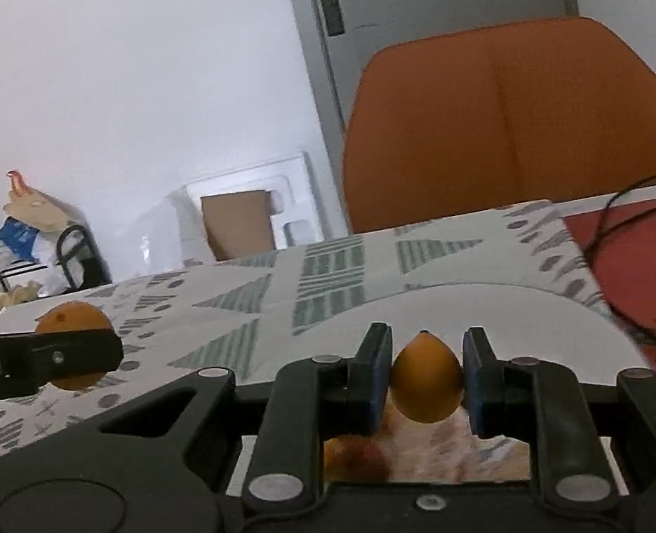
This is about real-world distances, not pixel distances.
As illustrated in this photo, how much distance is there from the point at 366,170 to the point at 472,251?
0.283 metres

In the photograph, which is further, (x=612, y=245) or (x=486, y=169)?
(x=486, y=169)

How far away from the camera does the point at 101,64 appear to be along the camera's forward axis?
164.7 cm

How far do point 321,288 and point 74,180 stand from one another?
5.785ft

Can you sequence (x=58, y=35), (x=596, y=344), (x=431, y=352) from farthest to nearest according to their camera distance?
1. (x=58, y=35)
2. (x=596, y=344)
3. (x=431, y=352)

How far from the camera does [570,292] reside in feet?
1.011

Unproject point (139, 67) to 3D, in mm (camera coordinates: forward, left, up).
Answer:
(1640, 675, 654)

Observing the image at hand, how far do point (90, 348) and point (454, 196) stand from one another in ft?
1.884

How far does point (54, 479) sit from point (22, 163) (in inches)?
86.78

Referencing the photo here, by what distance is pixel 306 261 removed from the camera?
489 mm

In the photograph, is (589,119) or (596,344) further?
(589,119)

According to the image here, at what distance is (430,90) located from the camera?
68.1 centimetres

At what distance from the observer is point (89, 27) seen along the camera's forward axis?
1.592m

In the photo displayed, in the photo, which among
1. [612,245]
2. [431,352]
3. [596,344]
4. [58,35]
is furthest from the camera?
[58,35]

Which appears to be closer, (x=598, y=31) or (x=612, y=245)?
(x=612, y=245)

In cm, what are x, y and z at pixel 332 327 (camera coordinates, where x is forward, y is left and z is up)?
(31.5, -0.2, -3.6)

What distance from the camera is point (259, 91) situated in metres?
1.636

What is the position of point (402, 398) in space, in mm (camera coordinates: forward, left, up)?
(118, -16, -31)

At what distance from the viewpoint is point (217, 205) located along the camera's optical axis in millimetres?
1773

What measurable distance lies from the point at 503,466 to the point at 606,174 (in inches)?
22.54

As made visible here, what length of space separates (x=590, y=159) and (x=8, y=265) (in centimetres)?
208.0

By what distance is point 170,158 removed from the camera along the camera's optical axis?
5.815 feet

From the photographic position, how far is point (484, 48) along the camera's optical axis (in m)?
0.687
